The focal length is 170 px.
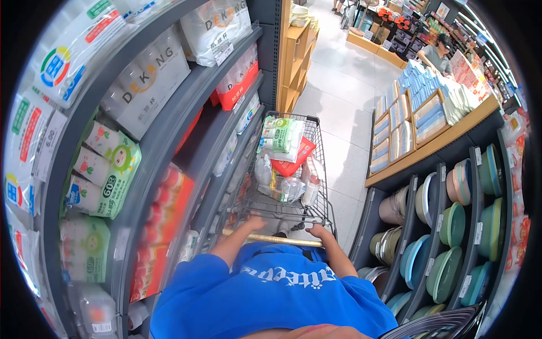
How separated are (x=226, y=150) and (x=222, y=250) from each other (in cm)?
56.5

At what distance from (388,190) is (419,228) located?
63.5cm

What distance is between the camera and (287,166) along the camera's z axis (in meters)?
1.153

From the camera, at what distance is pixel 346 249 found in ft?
5.180

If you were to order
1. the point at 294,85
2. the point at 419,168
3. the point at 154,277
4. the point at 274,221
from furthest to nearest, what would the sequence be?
the point at 274,221 → the point at 294,85 → the point at 419,168 → the point at 154,277

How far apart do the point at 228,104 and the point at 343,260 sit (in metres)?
0.783

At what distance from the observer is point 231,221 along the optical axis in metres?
1.376

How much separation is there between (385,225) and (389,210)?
0.269 m

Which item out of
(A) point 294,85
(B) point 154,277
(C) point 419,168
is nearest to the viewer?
(B) point 154,277

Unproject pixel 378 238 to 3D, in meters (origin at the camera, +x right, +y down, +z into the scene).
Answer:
(0.988, 0.566, 1.279)

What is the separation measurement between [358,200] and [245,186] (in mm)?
1215

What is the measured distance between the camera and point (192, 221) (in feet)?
3.097

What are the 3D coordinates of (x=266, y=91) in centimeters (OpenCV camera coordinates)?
(-1.6, -53.8, 101.5)

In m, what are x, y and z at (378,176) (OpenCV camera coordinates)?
(1.066, 0.008, 1.461)

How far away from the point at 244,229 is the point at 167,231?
0.994ft

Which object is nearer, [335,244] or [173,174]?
[173,174]

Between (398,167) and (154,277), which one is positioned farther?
(398,167)

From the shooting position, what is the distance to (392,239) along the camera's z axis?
3.514 feet

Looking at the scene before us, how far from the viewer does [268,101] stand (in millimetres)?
1111

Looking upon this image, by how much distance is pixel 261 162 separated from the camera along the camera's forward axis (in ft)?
3.657

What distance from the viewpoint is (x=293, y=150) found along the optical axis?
43.11 inches

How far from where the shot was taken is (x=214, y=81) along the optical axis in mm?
457
